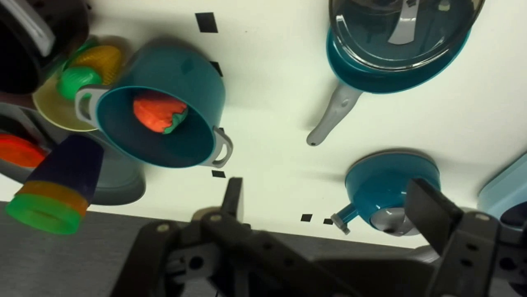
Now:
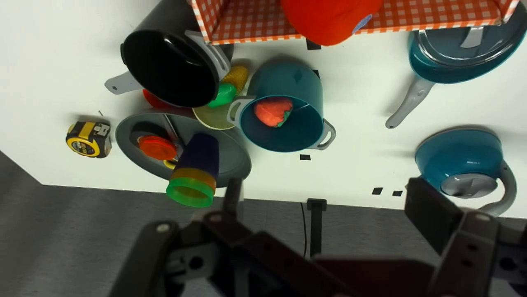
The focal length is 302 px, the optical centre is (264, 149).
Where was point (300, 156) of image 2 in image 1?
[213, 173]
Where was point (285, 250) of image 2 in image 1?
on the gripper
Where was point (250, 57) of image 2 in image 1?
[125, 36]
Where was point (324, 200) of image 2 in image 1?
[248, 225]
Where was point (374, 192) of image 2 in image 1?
[302, 219]
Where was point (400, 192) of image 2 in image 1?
[330, 220]
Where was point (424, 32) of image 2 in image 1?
[342, 20]
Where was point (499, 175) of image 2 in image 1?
hidden
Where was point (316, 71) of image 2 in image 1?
[215, 63]
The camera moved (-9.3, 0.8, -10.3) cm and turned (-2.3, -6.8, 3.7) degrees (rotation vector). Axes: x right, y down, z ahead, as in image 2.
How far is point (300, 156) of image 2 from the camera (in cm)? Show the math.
Match in image 1: (213, 173)
Lens distortion: small
Corrected for the turn = (213, 173) rotated by (2.3, 6.8, -3.7) degrees = (251, 163)
Parallax in x = 251 - 300 = -49 px
Pixels from centre = 251 - 264 = -13 px
Depth = (focal length * move right - pixels from centre * move ahead) / parallax = (302 * (-9.3) - (-13) * (-10.3)) / (-49) = (-2808.6 - 133.9) / (-49) = -2942.5 / (-49) = 60.1 cm
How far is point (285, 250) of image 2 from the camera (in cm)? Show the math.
Match in image 1: it moves with the camera, so can't triangulate
Depth: about 9.1 cm
